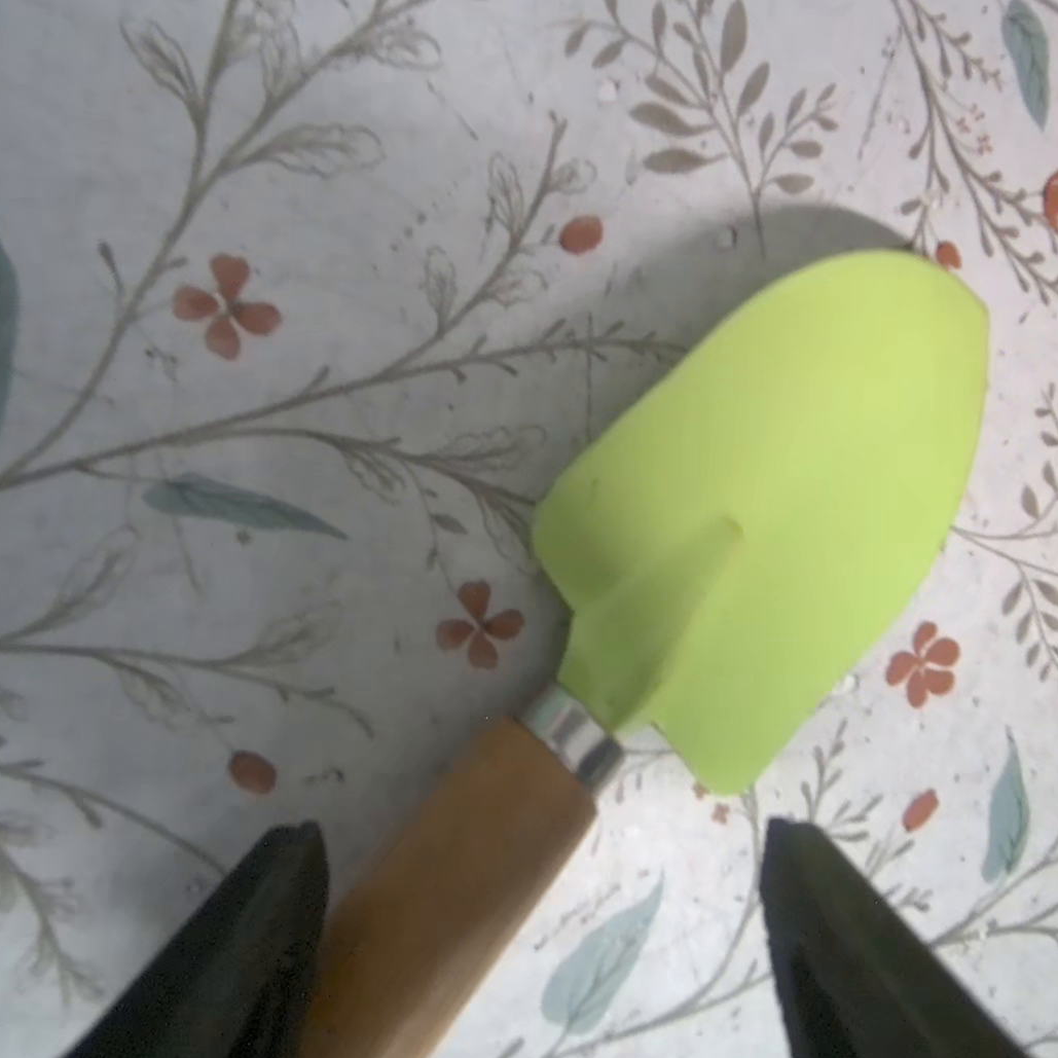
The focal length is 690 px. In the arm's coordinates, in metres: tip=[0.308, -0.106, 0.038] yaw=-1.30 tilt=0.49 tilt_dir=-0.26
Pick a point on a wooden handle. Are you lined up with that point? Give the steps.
Wooden handle: pixel (454, 898)
Going straight down, the gripper lands at: (524, 841)
Offset right in the image ≈ -0.011 m
Offset up in the image ≈ -0.005 m
Image right, in the arm's axes = (cos(yaw), sin(yaw)) = (cos(-1.30), sin(-1.30)) = (0.267, -0.964)
Image up, in the arm's axes = (-sin(yaw), cos(yaw)) = (0.964, 0.267)
Move = offset right * image right + offset up * image up = -0.011 * (0.267, -0.964) + (-0.005) * (0.964, 0.267) = (-0.008, 0.009) m
New position = tip + move = (0.308, -0.106) + (-0.008, 0.009) = (0.300, -0.097) m
Distance to move = sqrt((-0.008)^2 + 0.009^2) = 0.012 m
Lined up (within 0.02 m)? 0.012 < 0.02, so yes
